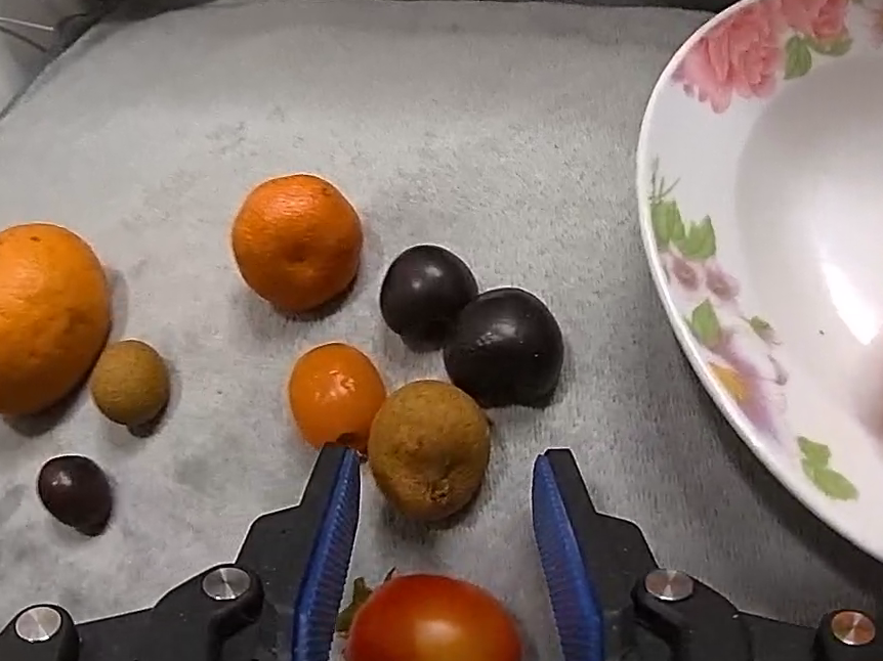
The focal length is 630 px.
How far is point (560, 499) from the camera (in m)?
0.101
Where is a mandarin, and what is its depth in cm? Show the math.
Position in the image: (295, 243)
Edge pixels: (262, 183), (334, 302)
Apparent size = sqrt((334 - 262)**2 + (302 - 183)**2) = 139 px
Actual size ~ 3.8 cm
Depth = focal length * actual size / apparent size = 630 * 3.8 / 139 = 17.2 cm
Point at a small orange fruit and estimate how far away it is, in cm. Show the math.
Position in the image: (334, 392)
Edge pixels: (316, 449), (352, 346)
Apparent size = sqrt((352 - 316)**2 + (449 - 346)**2) = 109 px
Actual size ~ 2.6 cm
Depth = focal length * actual size / apparent size = 630 * 2.6 / 109 = 15.0 cm
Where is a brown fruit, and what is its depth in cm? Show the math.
Position in the image: (428, 447)
Edge pixels: (411, 520), (445, 382)
Apparent size = sqrt((445 - 411)**2 + (520 - 382)**2) = 142 px
Actual size ~ 3.0 cm
Depth = focal length * actual size / apparent size = 630 * 3.0 / 142 = 13.3 cm
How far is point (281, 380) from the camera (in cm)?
17.0
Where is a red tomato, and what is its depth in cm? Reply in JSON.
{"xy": [434, 647], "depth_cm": 10.0}
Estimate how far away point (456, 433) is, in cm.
12.6
